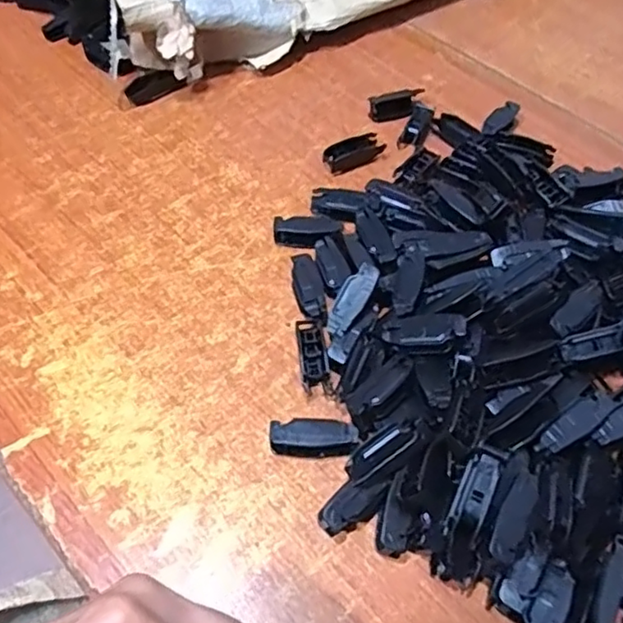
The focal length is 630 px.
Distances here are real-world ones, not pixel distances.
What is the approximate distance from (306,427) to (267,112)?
28.9 centimetres

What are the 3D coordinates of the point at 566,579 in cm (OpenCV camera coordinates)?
(12.5, 13.0, 31.2)

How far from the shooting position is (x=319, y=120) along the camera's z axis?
51.8 cm

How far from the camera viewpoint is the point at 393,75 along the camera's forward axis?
0.552 metres

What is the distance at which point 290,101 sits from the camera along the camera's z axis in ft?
1.752

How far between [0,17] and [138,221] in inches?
12.02

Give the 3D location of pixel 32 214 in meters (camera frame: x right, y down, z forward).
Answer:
(-0.202, -0.070, 0.452)

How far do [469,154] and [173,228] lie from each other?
230 millimetres

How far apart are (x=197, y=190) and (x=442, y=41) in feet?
0.946

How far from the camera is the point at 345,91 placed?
538 millimetres

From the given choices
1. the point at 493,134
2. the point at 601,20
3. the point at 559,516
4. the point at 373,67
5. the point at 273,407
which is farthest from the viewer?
the point at 601,20

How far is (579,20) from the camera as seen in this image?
2.020 feet

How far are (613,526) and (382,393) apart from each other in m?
0.134

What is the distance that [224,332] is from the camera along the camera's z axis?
0.403 metres

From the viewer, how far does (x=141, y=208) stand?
46.0cm

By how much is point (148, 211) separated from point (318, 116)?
0.167m

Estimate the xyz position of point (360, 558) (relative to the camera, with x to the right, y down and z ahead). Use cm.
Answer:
(2.5, 12.8, 33.0)

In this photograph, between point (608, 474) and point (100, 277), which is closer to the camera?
point (608, 474)

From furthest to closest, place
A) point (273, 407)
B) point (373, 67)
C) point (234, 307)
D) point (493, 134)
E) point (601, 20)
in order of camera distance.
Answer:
point (601, 20) > point (373, 67) > point (493, 134) > point (234, 307) > point (273, 407)

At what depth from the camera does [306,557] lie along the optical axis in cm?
33.0

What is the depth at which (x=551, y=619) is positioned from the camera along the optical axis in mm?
302

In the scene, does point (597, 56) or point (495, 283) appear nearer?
point (495, 283)

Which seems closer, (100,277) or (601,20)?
(100,277)
